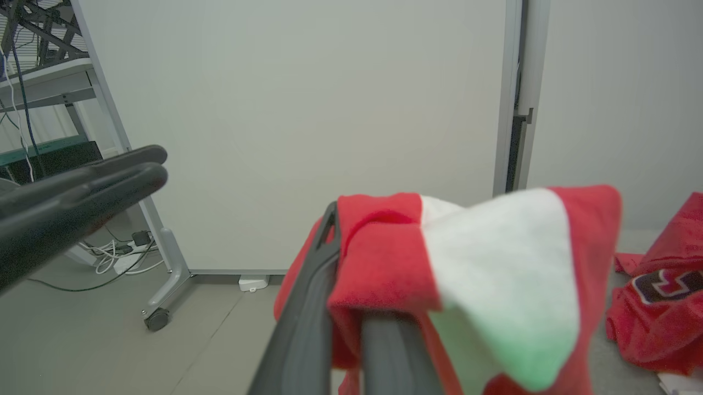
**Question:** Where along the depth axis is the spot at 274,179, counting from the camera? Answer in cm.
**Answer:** 72.8cm

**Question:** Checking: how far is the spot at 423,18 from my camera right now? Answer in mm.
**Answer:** 529mm

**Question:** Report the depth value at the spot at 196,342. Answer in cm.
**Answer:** 73.0cm

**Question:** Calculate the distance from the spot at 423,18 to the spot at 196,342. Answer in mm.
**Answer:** 973mm

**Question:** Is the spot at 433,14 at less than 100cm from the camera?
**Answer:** yes

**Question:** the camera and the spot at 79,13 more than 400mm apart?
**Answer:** yes

